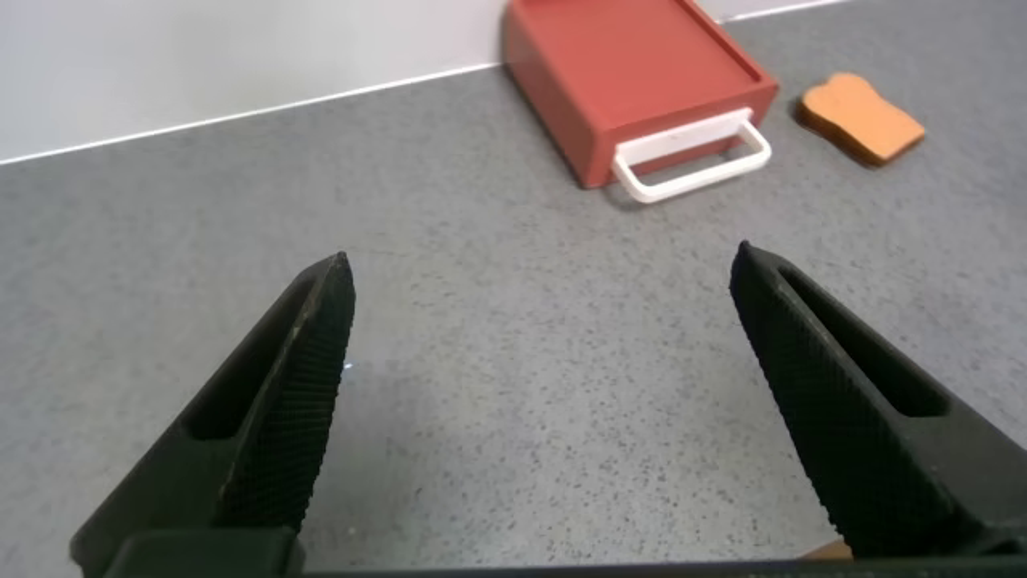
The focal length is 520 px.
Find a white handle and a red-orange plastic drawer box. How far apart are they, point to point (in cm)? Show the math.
White handle: at (679, 138), depth ≈ 48.8 cm
Red-orange plastic drawer box: at (644, 87), depth ≈ 48.3 cm
Difference across the image ≈ 5.8 cm
Depth difference = 48.8 - 48.3 = 0.5 cm
Straight-line distance = √(difference across the image² + depth difference²) = √(5.8² + 0.5²) = 5.8 cm
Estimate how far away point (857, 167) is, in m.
0.540
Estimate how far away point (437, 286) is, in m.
0.450
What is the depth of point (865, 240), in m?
0.492
